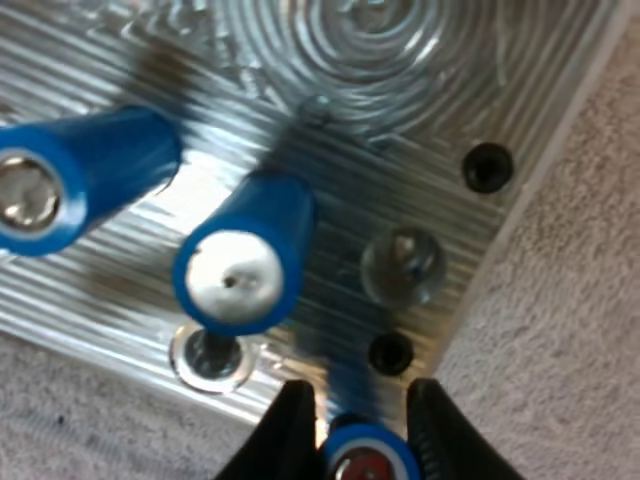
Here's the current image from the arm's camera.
Which side of the blue cylinder located at (94, 162), left or right as the camera sees it, would you poke so that it slides closer to the black screw located at (487, 165)?

Left

Suppose a radar at the camera lens pinged once. Would the echo off the black screw located at (487, 165) arrive before the echo off the blue cylinder located at (94, 162)?

No

Poking the blue cylinder located at (94, 162) so it drifts away from the black screw located at (487, 165): left or right side, as the camera sees it?

Right

A gripper starting at the camera moves straight at a fixed speed. Which of the black screw located at (487, 165) or the blue cylinder located at (94, 162) takes less time to reach?

The blue cylinder

